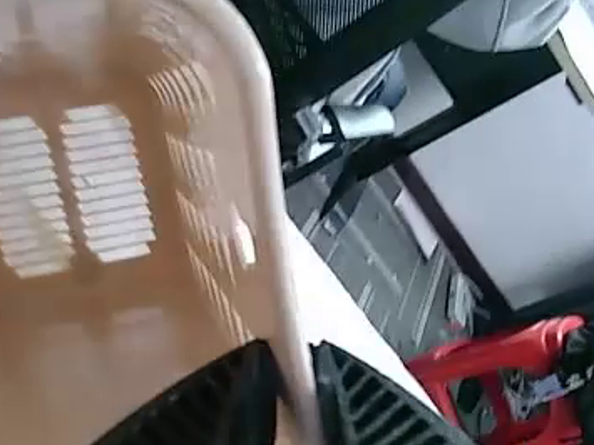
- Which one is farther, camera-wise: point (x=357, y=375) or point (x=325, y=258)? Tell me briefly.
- Point (x=325, y=258), it's more distant.
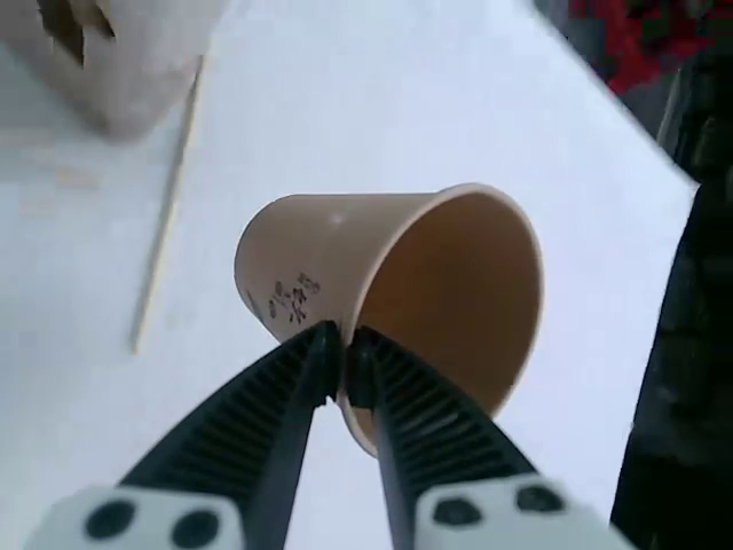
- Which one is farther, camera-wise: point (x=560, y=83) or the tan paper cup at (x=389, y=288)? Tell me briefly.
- Point (x=560, y=83), it's more distant.
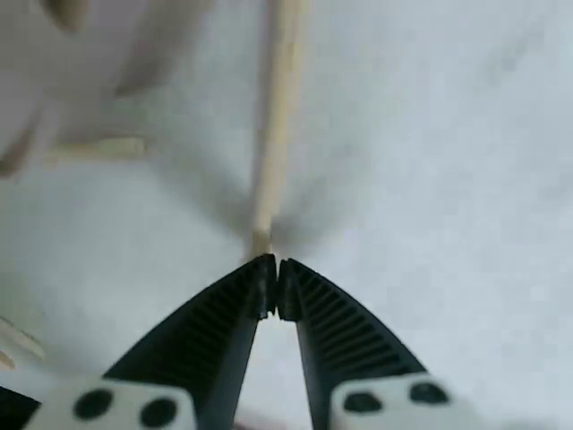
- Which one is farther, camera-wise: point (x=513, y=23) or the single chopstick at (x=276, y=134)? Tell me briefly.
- The single chopstick at (x=276, y=134), it's more distant.
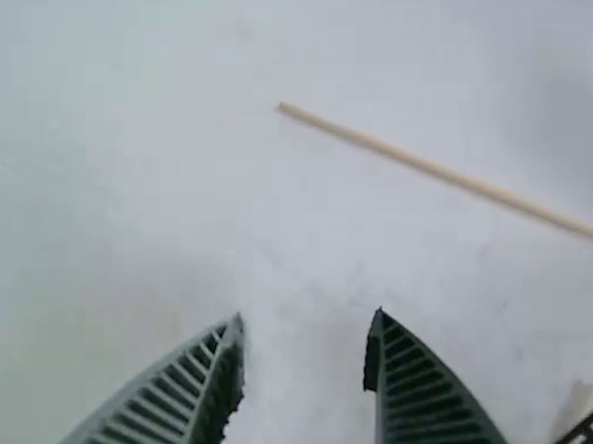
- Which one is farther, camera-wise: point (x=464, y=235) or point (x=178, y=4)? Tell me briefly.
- Point (x=178, y=4), it's more distant.
